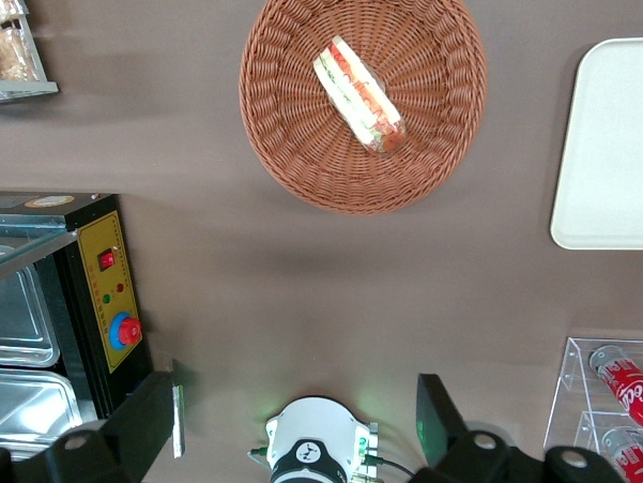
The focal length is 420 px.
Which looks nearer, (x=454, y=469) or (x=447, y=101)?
(x=454, y=469)

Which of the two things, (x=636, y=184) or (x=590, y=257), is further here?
(x=590, y=257)

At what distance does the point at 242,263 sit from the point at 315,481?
0.333m

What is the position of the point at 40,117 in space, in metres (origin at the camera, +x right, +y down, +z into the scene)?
(-0.408, -0.180, 0.608)

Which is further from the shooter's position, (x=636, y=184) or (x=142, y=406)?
(x=636, y=184)

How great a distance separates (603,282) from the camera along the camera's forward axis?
59.2 centimetres

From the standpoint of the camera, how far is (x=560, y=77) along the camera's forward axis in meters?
0.507

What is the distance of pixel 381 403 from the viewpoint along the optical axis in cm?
72.0

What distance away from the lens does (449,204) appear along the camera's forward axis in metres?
0.580

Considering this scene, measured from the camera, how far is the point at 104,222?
1.970ft

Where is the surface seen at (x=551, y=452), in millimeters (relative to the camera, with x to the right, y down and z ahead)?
(56, 51, 98)

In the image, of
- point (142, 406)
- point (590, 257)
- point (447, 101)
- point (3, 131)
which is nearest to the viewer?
point (142, 406)

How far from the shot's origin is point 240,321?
2.277 ft

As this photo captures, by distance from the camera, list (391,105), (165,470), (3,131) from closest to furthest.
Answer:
1. (391,105)
2. (3,131)
3. (165,470)

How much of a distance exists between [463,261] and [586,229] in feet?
0.559

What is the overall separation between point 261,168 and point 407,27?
262 mm

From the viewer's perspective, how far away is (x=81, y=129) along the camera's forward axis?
0.607 meters

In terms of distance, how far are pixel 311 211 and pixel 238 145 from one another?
5.51 inches

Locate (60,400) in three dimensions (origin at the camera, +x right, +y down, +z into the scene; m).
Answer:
(-0.408, 0.248, 0.650)

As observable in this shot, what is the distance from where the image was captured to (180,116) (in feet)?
1.912

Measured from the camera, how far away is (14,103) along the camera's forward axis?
606 millimetres

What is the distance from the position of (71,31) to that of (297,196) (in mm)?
375

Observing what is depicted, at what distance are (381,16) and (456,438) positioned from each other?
50.9cm
